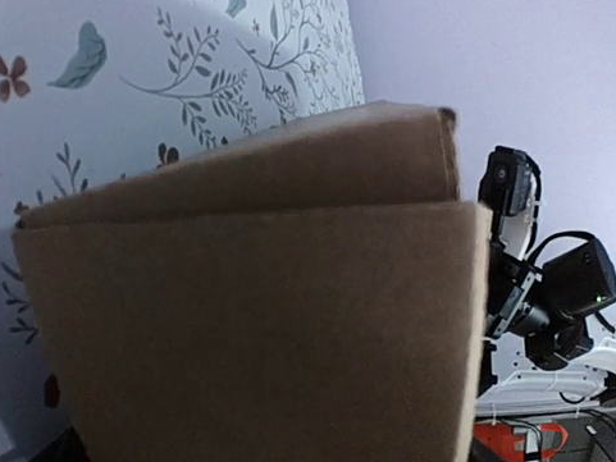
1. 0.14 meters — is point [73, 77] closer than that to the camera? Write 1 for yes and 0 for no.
1
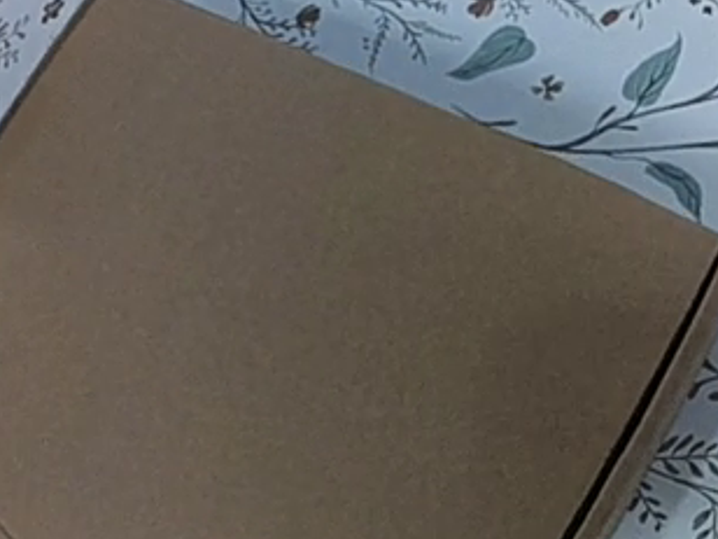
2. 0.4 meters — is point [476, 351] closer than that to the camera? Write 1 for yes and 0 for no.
1
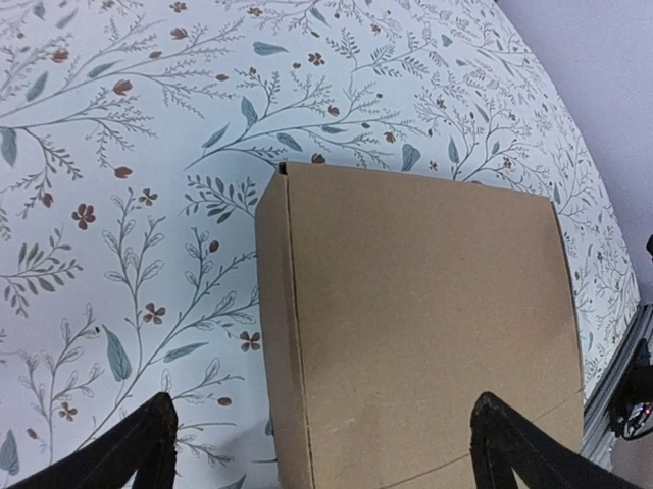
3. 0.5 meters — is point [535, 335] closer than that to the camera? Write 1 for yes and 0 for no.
1
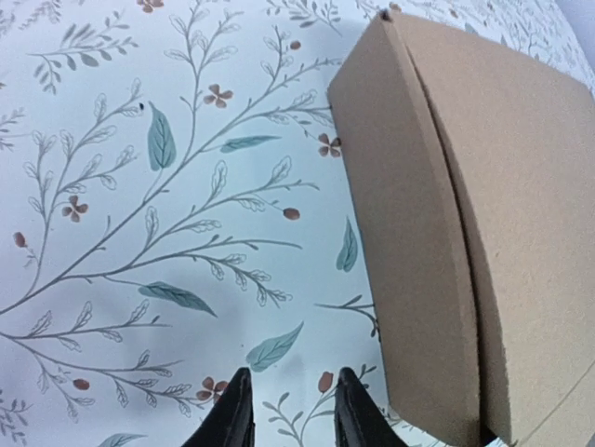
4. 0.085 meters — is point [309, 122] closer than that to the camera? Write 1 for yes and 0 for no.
0
